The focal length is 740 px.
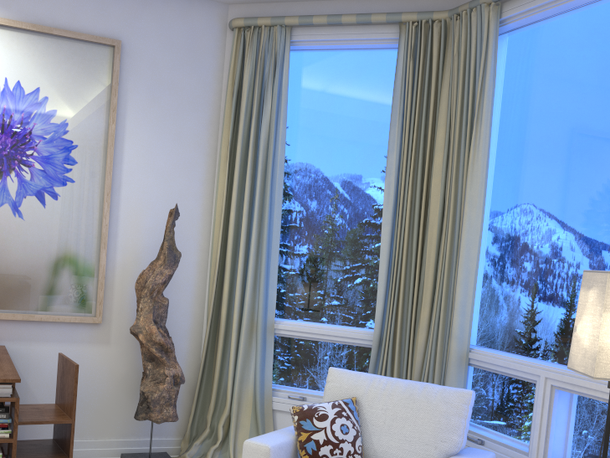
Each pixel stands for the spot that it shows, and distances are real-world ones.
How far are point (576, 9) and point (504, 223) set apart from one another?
92 cm

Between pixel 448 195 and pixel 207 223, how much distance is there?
1.32m

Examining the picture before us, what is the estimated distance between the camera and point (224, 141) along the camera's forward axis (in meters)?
4.07

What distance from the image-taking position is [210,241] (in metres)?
4.11

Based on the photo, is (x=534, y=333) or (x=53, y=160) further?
(x=53, y=160)

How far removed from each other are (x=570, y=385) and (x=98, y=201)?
2.42m

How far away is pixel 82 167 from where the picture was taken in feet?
12.4

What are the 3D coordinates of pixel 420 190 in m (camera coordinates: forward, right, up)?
(3.75, 0.57, 0.19)

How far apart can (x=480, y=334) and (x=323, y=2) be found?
1885 millimetres

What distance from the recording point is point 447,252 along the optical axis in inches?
140

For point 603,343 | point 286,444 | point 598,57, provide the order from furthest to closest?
1. point 598,57
2. point 286,444
3. point 603,343

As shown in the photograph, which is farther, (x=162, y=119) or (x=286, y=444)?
(x=162, y=119)

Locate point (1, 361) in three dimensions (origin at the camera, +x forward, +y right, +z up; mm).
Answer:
(3154, -1339, -579)

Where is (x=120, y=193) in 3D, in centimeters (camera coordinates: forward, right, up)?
(388, -97, 19)

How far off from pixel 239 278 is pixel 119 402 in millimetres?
935

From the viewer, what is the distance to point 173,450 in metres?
4.00

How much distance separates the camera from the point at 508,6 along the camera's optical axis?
3437 millimetres

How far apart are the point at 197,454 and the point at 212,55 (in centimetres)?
215

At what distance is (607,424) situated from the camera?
229 cm

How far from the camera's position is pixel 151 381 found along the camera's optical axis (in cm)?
371

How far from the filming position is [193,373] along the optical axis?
4.06 m

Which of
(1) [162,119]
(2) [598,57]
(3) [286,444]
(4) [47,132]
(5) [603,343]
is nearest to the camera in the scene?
(5) [603,343]

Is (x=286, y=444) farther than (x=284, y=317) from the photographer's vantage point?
No
